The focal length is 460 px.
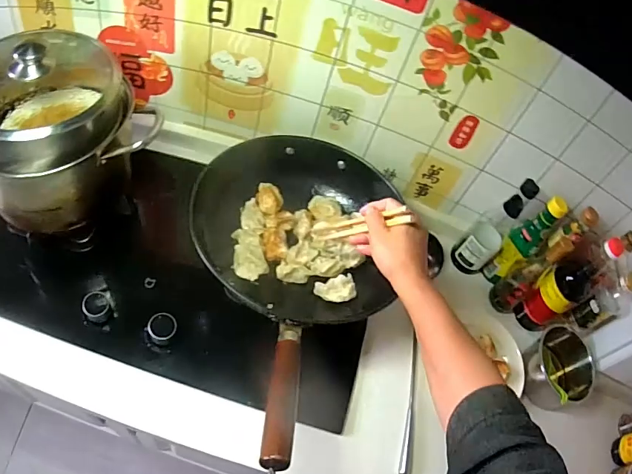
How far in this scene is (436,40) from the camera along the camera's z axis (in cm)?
59.8

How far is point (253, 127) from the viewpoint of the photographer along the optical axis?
0.824 metres

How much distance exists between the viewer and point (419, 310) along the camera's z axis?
0.449 m

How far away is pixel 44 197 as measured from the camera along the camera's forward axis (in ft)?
1.663

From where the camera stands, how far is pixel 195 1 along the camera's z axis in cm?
62.1

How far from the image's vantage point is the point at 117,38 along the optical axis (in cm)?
69.6

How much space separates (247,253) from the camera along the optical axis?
654mm

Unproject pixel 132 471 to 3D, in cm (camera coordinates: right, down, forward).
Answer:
(-49.1, 63.1, 104.7)

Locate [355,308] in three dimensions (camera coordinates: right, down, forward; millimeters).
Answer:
(58, 102, 657)

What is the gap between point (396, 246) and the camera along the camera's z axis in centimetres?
47.2

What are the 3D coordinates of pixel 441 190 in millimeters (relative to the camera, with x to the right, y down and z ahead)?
(235, -92, 831)

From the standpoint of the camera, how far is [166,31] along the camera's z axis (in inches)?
26.51
